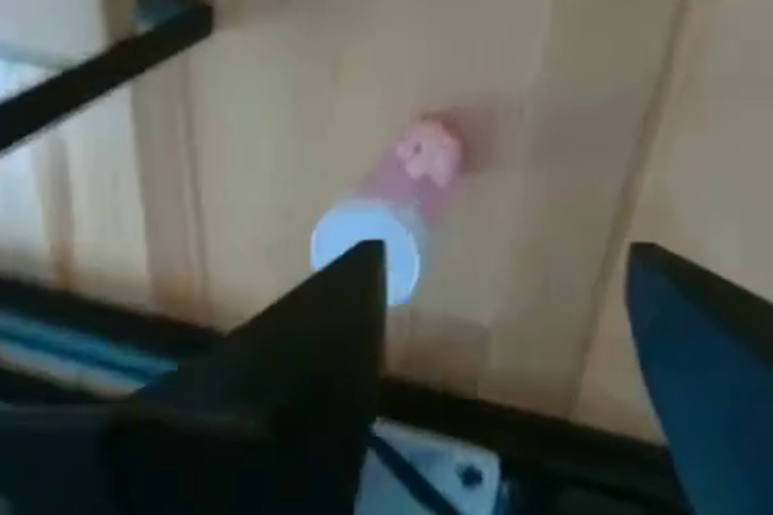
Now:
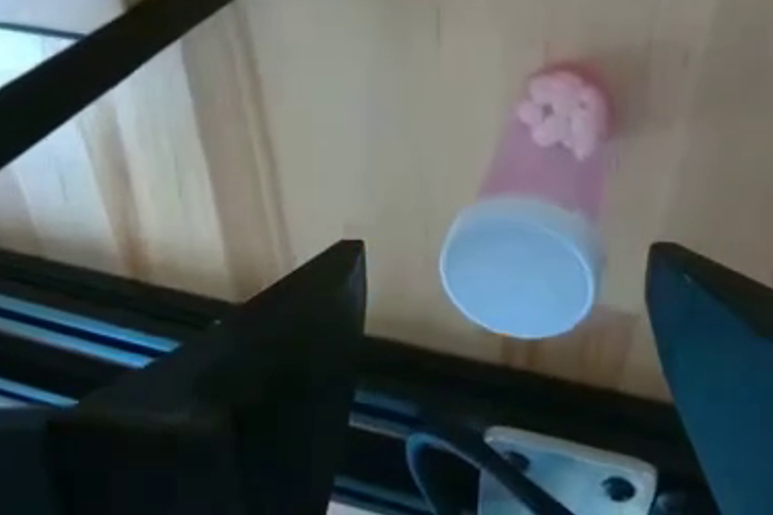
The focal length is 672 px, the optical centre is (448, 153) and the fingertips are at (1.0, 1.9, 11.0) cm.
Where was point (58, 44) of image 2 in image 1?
[30, 73]
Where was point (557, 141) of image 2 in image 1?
[424, 173]
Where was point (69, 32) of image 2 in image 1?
[52, 59]
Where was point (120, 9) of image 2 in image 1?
[105, 44]
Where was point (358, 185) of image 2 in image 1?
[269, 209]
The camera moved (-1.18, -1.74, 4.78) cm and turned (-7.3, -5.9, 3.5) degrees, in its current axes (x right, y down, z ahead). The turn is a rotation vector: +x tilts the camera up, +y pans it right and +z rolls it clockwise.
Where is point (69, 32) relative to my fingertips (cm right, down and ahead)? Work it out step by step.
In image 1: (52, 59)
Lens distortion: small
Corrected for the turn = (52, 59) rotated by (7.3, 5.9, -3.5) degrees = (125, -1)
Parallax in x = 125 - 69 = 56 px
Pixels from centre = 125 - 448 = -323 px
Depth = (focal length * move right - pixels from centre * move ahead) / parallax = (672 * (-1.18) - (-323) * 4.78) / 56 = (-792.96 - (-1543.94)) / 56 = 750.98 / 56 = 13.4 cm
Right of the camera = (x - centre x) * depth / focal length = (69 - 448) * 13.4 / 672 = -7.6 cm
Down from the camera = (y - centre y) * depth / focal length = (32 - 153) * 13.4 / 672 = -2.4 cm
From the fingertips = (right, down, depth) - fingertips = (-7.6, -2.4, 13.4) - (1.0, 1.9, 11.0) = (-8.6, -4.3, 2.4) cm
Would the fingertips close on that exact spot? no
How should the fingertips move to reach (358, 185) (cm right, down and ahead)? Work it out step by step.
In image 1: (269, 209)
Lens distortion: small
Corrected for the turn = (269, 209) rotated by (7.3, 5.9, -3.5) degrees = (343, 131)
Parallax in y = 131 - 185 = -54 px
Pixels from centre = 131 - 153 = -22 px
Depth = (focal length * move down - pixels from centre * move ahead) / parallax = (672 * (-1.74) - (-22) * 4.78) / (-54) = (-1169.28 - (-105.16)) / (-54) = -1064.12 / (-54) = 19.7 cm
Right of the camera = (x - centre x) * depth / focal length = (358 - 448) * 19.7 / 672 = -2.6 cm
Down from the camera = (y - centre y) * depth / focal length = (185 - 153) * 19.7 / 672 = 0.9 cm
From the fingertips = (right, down, depth) - fingertips = (-2.6, 0.9, 19.7) - (1.0, 1.9, 11.0) = (-3.6, -1.0, 8.7) cm
Would the fingertips close on that exact spot? no
